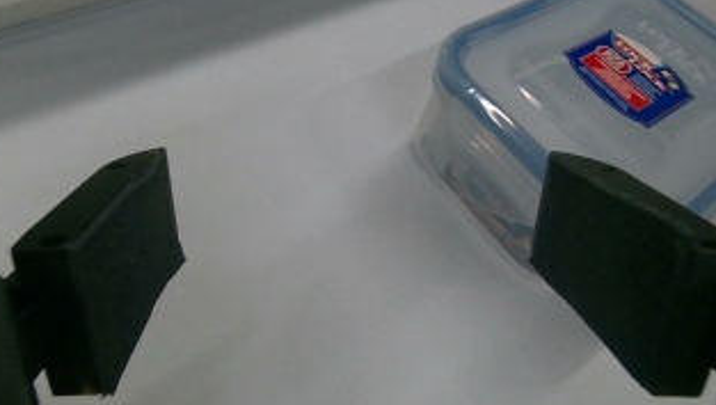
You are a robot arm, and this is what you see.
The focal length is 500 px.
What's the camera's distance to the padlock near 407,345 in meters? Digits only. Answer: padlock not visible
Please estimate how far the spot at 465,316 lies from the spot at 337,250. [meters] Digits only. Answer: 0.049
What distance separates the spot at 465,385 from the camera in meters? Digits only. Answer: 0.159
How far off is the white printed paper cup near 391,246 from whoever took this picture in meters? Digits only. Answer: white printed paper cup not found
